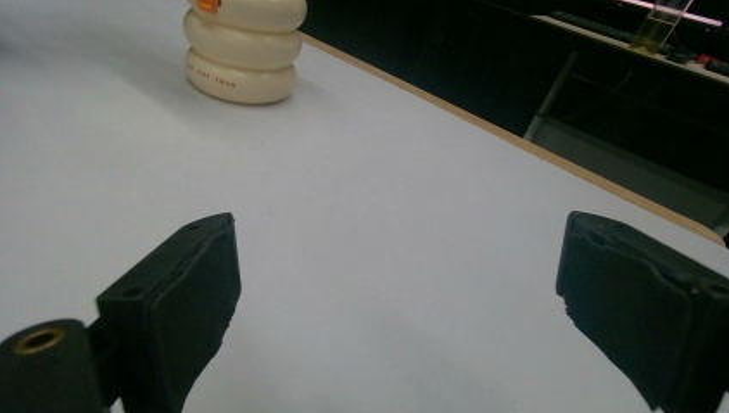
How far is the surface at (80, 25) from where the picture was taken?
The depth is 15.8 inches.
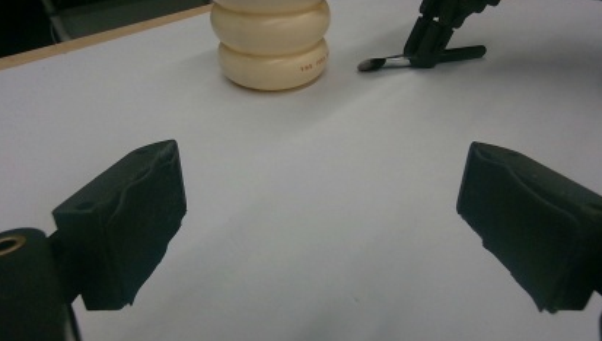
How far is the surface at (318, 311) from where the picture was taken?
The depth is 5.5 inches.
